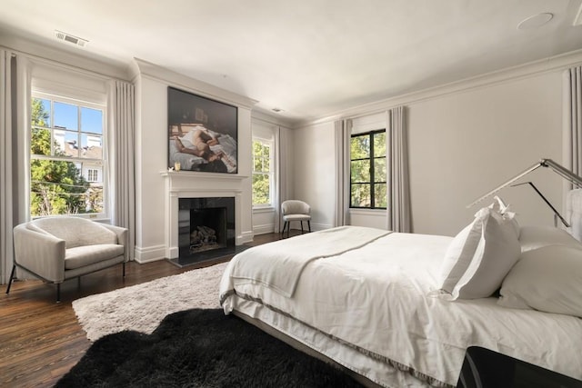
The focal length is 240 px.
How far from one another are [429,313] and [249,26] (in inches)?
121

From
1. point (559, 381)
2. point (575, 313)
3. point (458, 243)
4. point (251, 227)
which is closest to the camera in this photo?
point (559, 381)

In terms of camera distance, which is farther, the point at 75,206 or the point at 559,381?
the point at 75,206

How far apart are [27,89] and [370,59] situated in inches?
170

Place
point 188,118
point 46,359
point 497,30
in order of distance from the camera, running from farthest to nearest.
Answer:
1. point 188,118
2. point 497,30
3. point 46,359

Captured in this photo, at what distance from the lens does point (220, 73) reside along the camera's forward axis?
3.78 m

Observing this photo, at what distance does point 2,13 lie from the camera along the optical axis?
2508 mm

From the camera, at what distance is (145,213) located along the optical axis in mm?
3598

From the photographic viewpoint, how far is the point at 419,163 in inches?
178

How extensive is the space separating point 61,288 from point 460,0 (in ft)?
16.3

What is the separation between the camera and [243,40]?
2951 millimetres

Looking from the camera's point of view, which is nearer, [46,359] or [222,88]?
[46,359]

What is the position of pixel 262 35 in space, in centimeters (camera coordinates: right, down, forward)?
(-33, -185, 286)

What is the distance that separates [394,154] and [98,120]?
4.93m

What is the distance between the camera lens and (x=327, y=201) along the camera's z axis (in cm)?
588

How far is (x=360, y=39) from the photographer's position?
9.62 feet

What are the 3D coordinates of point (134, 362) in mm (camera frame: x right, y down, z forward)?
(-928, 995, 1447)

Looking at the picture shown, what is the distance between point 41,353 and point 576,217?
14.1 feet

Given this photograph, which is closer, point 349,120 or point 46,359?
point 46,359

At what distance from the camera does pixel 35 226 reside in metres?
2.56

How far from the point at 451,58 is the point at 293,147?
12.7ft

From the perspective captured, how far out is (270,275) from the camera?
63.6 inches

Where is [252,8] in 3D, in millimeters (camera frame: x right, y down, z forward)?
(-382, -1834, 2420)
